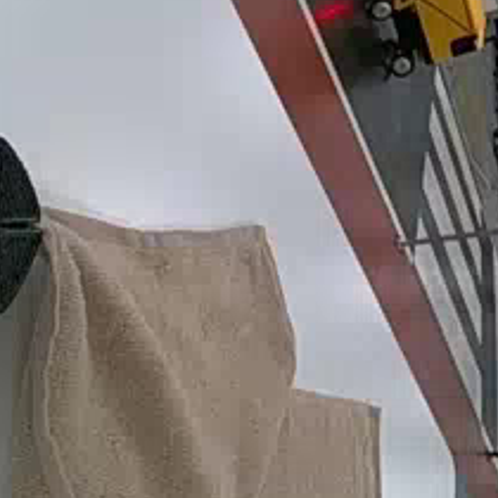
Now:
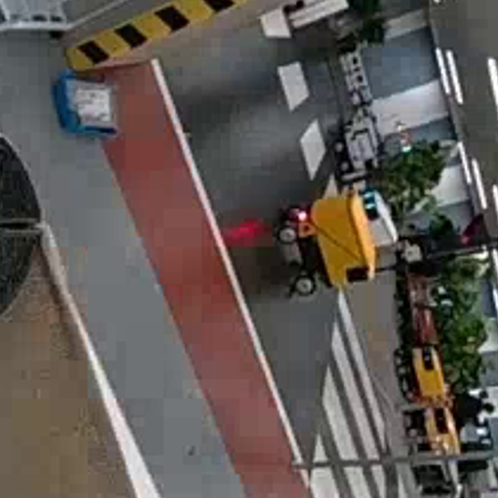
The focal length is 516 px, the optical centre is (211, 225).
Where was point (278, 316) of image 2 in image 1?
[375, 103]
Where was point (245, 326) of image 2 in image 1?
[346, 115]
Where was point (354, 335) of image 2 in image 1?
[452, 117]
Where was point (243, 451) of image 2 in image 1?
[352, 233]
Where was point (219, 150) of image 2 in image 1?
out of view
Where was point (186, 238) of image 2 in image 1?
[278, 23]
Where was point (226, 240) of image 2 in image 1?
[318, 23]
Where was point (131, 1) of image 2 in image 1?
out of view
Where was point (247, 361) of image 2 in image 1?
[350, 149]
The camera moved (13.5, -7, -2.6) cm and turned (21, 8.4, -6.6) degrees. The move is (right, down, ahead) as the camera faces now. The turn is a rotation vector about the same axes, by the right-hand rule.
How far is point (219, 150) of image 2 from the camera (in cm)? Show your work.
Match in image 1: out of view, so can't triangulate
Depth: about 374.5 cm
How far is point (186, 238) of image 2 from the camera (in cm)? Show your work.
Match in image 1: (278, 23)
Lens distortion: small
With the camera's turn undone = (278, 23) rotated by (-21, -8.4, 6.6) degrees = (210, 226)
Disparity in x = 210 - 186 = 24 px
Pixels from centre = 210 - 211 = -1 px
Depth = (focal length * move right - pixels from centre * move ahead) / disparity = (516 * 13.5 - (-1) * (-2.6)) / 24 = (6966 - 2.6) / 24 = 6963.4 / 24 = 290.1 cm
